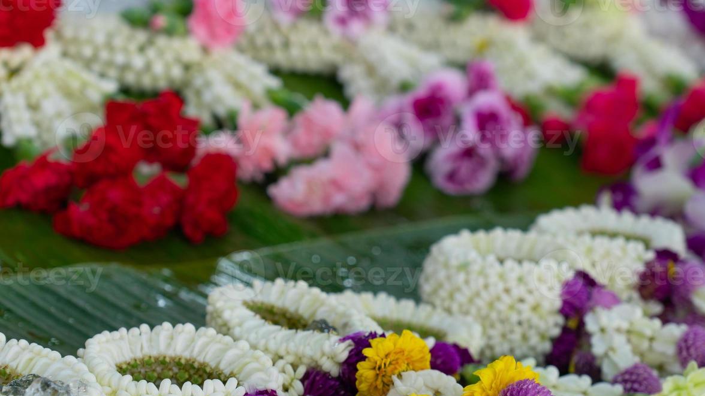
the pink carnation located at x=316, y=128 vs the white jasmine garland located at x=522, y=281 nearer camera = white jasmine garland
the spot at pixel x=139, y=75 depth (cm) = 79.0
the dark red carnation located at x=105, y=214 distance to camera (cm) = 68.2
depth of the spot at pixel x=612, y=249 (cm) = 64.9
range to the spot at pixel x=111, y=301 (cm) = 62.2
the spot at pixel x=365, y=86 distance to camera (cm) = 88.8
the spot at pixel x=139, y=75 / the pink carnation located at x=316, y=128 distance (cm) = 10.3
direct distance the dark red carnation located at x=105, y=214–the white jasmine garland located at x=522, y=281 (cm) = 21.0
